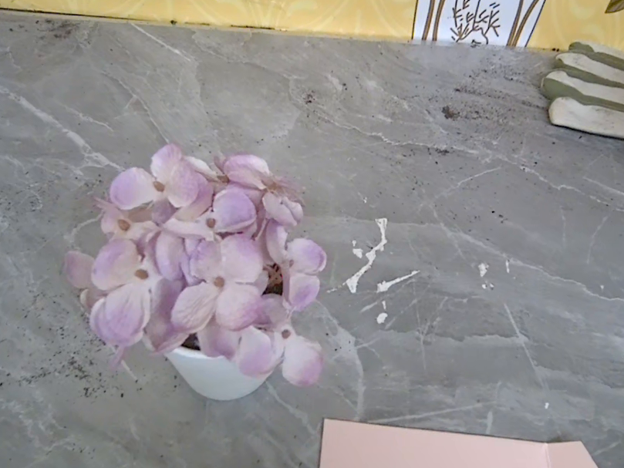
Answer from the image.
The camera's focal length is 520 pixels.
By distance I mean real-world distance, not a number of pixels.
Length of the straight line joining the spot at pixel (x=43, y=150) and the spot at pixel (x=4, y=151)?
-> 25 mm
What's the range from the camera to the spot at pixel (x=17, y=189)?
(A) 529 mm (B) 344 mm (C) 146 mm (D) 224 mm
-> (B)
how far away is the spot at pixel (x=95, y=156) from the camera in this shot
(A) 766 mm (B) 1598 mm (C) 3334 mm (D) 367 mm
-> (D)
